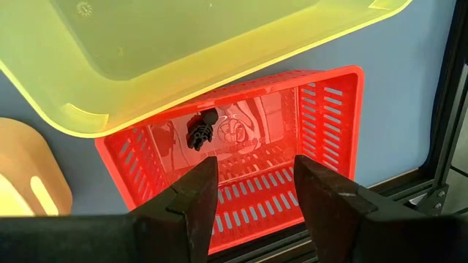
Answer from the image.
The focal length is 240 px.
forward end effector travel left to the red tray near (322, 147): 0.080 meters
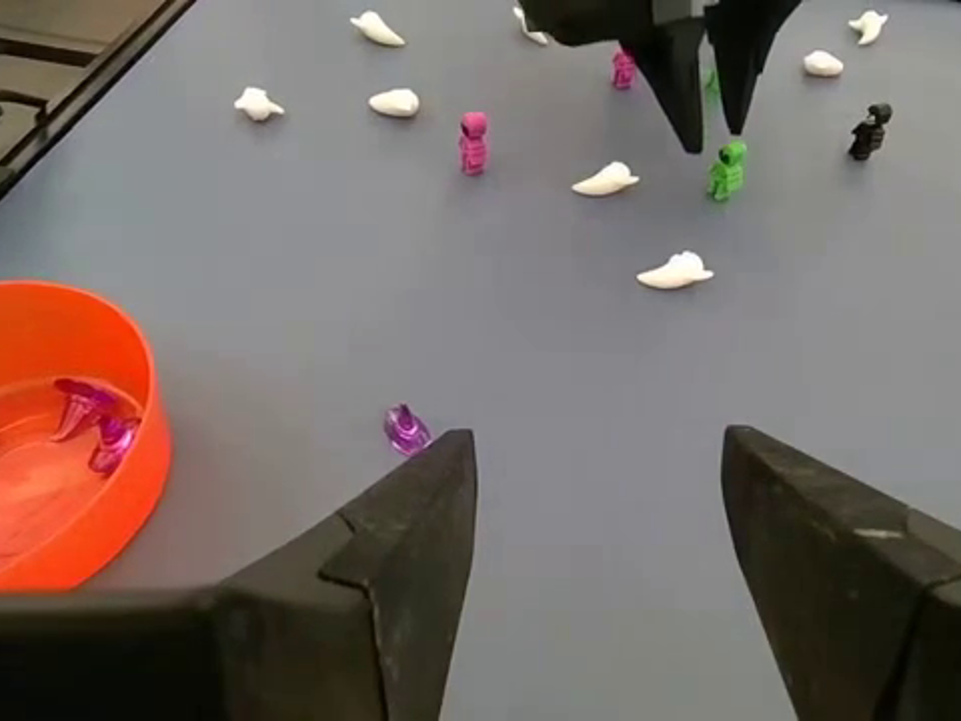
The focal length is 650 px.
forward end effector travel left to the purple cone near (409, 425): 0.138 meters
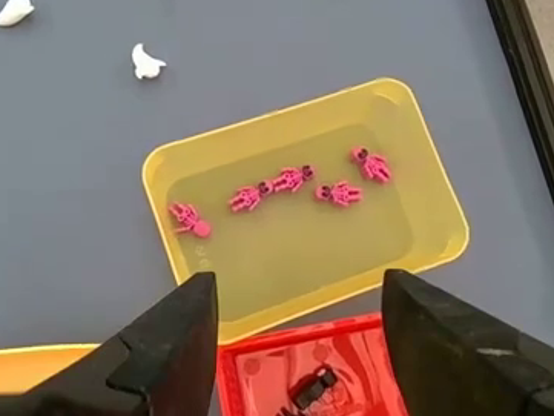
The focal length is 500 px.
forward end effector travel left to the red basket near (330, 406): 0.188 meters
